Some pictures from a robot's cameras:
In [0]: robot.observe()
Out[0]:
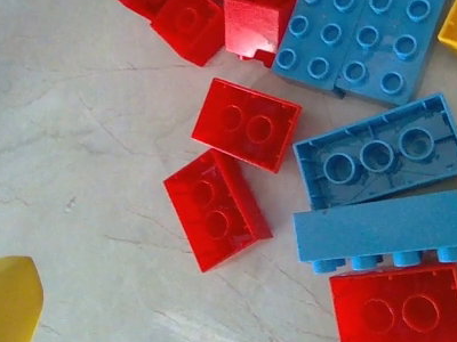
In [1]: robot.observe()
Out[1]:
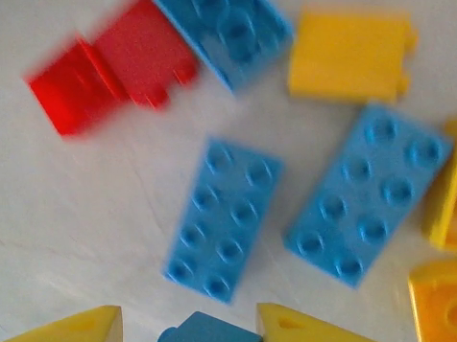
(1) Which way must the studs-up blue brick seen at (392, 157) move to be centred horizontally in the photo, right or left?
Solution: left
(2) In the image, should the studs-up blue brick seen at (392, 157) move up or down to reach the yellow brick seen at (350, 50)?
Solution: up
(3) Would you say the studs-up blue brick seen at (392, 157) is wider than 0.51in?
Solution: Yes.
